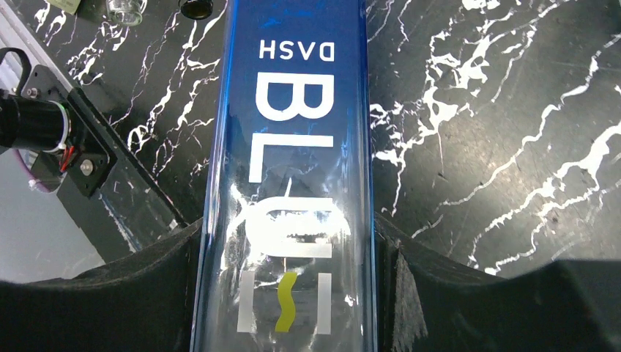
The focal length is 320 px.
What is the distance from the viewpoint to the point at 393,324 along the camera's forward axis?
0.310 ft

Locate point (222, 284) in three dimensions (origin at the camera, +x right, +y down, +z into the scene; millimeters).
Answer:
(-28, 34, 101)

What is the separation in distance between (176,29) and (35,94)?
0.251m

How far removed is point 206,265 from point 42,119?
39.2cm

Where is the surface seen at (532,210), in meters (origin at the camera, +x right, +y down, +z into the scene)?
(0.154, 0.021, 0.218)

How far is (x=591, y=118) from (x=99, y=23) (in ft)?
1.650

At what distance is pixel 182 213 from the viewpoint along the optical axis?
33.7 centimetres

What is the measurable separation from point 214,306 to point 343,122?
0.075 m

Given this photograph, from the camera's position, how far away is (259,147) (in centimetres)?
11.3

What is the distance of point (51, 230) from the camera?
429mm

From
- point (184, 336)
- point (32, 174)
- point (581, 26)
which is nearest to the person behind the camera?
point (184, 336)

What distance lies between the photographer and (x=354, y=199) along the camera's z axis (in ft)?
0.353

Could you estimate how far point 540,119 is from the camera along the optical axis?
216 millimetres

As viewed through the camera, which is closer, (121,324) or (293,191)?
(121,324)

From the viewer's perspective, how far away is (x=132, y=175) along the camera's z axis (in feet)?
1.218

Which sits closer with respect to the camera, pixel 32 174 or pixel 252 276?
pixel 252 276

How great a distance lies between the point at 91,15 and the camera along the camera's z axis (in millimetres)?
393

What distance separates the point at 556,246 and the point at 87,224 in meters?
0.487

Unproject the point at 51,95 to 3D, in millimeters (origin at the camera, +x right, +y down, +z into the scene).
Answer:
(-345, -111, 417)

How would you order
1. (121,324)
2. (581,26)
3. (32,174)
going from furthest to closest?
(32,174)
(581,26)
(121,324)

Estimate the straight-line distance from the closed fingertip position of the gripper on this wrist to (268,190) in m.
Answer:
0.043

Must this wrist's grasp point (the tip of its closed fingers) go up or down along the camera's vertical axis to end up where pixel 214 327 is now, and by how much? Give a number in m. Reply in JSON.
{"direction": "down", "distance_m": 0.028}

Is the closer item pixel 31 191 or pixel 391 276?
pixel 391 276

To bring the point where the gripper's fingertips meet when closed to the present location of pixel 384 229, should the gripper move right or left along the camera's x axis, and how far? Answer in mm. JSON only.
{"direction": "right", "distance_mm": 34}

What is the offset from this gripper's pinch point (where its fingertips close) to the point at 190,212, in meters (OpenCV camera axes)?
(-0.119, 0.017, 0.184)

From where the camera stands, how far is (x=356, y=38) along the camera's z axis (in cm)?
12.4

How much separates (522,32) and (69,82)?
50.4 cm
